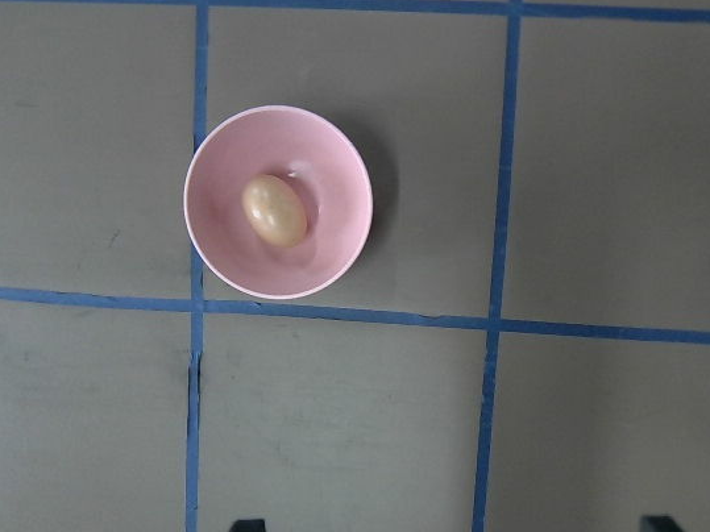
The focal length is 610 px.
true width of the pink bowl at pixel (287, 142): 134 millimetres
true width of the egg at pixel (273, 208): 43 millimetres
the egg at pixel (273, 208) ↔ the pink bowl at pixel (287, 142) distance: 51 millimetres
